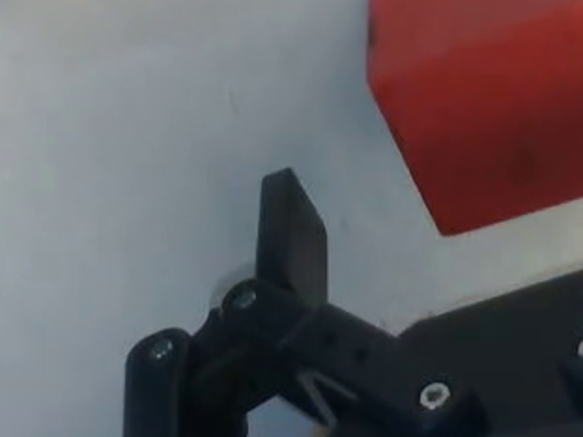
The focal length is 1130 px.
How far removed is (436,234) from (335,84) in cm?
5.9

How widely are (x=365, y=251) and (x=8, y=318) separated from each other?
119mm

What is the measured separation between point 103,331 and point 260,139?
0.313 ft

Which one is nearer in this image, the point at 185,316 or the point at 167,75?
the point at 167,75

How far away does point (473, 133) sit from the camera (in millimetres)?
244

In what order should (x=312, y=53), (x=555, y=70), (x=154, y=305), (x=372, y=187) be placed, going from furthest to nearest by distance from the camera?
(x=154, y=305) > (x=372, y=187) > (x=312, y=53) > (x=555, y=70)

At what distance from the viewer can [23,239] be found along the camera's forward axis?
347 mm

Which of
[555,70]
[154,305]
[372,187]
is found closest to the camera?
[555,70]

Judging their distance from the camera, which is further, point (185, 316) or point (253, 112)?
point (185, 316)

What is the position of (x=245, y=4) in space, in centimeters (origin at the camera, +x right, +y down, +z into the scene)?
(-1.1, -5.4, 29.0)

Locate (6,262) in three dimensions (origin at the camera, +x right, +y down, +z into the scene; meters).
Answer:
(-0.088, 0.014, 0.354)

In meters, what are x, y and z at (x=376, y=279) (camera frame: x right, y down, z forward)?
(0.026, 0.019, 0.346)

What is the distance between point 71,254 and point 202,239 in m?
0.04

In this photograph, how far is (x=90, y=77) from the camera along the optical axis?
0.31 m

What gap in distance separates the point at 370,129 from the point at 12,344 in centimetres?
14.7

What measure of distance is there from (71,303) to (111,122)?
73 millimetres

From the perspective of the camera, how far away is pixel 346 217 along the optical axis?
33.1cm

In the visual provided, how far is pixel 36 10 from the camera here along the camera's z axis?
29.6cm

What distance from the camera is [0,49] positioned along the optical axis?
305 mm

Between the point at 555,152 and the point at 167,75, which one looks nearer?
the point at 555,152

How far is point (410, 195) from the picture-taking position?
1.063 feet

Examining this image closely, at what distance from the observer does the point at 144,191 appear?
331 millimetres

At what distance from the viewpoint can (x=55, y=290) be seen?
1.180 ft
